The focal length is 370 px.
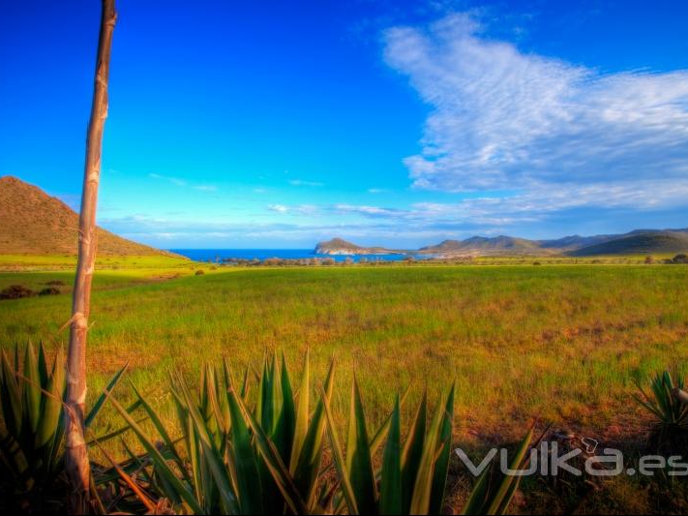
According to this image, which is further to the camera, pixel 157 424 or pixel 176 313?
pixel 176 313

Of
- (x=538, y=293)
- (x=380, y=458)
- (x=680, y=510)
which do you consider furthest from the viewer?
(x=538, y=293)

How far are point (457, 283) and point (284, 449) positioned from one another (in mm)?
24464

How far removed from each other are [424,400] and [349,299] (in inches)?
644

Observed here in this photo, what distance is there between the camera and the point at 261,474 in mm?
1814

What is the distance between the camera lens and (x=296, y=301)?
1760 cm

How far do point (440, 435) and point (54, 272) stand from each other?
1911 inches

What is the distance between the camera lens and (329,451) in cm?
401

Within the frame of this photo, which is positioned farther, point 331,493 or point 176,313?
point 176,313

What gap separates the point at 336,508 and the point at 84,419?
58.9 inches

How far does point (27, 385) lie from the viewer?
245cm

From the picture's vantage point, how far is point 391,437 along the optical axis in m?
1.53

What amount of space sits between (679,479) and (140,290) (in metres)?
26.4

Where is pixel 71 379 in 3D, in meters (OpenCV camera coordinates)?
(-1.36, 0.61, 1.84)

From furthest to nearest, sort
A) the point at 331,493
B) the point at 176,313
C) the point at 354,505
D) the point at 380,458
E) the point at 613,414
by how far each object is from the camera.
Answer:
the point at 176,313 → the point at 613,414 → the point at 380,458 → the point at 331,493 → the point at 354,505

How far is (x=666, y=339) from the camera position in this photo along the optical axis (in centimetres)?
895

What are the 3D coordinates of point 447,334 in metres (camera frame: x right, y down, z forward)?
(2.89, 2.14, 10.23)

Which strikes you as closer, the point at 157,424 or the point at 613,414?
the point at 157,424

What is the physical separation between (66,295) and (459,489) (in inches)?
1010

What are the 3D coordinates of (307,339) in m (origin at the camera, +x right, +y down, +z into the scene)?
(-1.00, 2.24, 10.08)

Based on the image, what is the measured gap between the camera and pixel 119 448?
14.0 feet

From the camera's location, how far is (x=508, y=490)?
1.73 metres

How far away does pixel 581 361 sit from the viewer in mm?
7429
